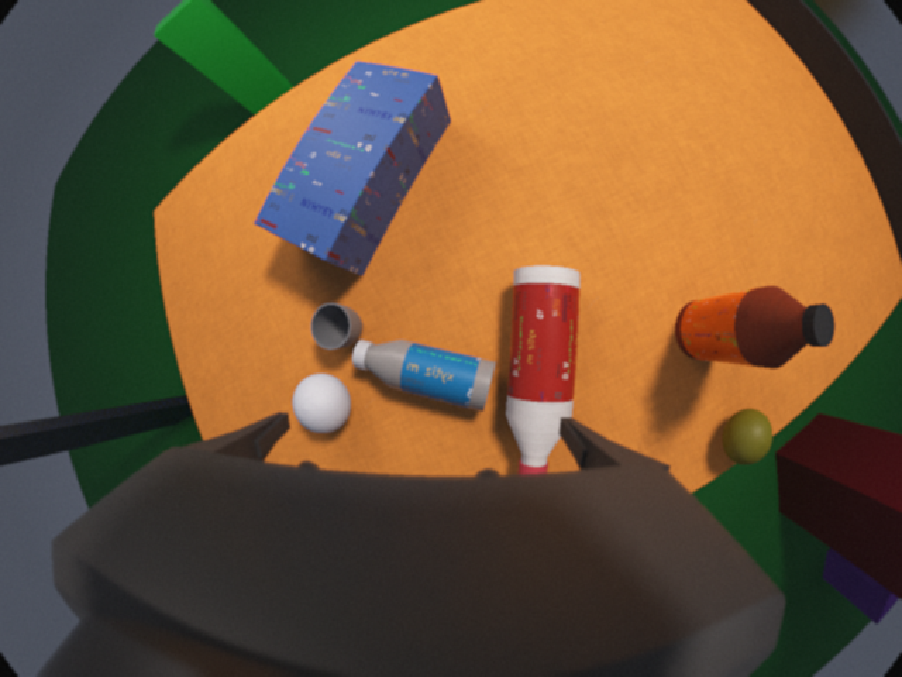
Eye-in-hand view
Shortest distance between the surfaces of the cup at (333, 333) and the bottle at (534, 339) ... 15.8 centimeters
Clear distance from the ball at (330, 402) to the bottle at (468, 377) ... 2.5 centimeters
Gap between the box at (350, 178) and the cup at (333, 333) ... 3.7 centimeters
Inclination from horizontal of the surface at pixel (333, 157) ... 0°
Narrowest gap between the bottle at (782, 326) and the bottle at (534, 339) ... 12.6 centimeters
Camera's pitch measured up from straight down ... 9°
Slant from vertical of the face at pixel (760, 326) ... 29°
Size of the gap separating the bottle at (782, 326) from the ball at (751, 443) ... 7.2 centimeters
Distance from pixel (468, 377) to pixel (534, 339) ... 7.1 centimeters
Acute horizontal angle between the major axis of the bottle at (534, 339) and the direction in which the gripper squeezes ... 87°
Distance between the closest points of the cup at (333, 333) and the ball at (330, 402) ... 3.1 centimeters
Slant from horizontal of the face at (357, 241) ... 90°
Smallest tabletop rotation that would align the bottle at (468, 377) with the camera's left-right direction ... 13°
